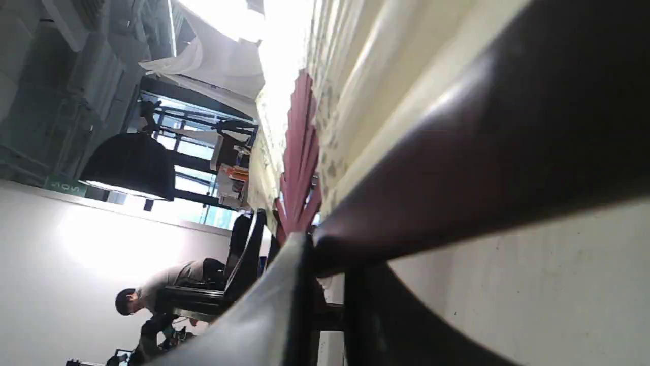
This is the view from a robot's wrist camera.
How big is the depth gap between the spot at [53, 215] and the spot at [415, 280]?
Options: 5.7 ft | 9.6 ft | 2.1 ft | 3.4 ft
9.6 ft

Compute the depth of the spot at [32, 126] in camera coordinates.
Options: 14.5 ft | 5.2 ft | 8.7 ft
14.5 ft

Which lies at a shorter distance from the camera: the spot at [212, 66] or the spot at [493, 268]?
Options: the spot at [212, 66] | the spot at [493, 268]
the spot at [493, 268]

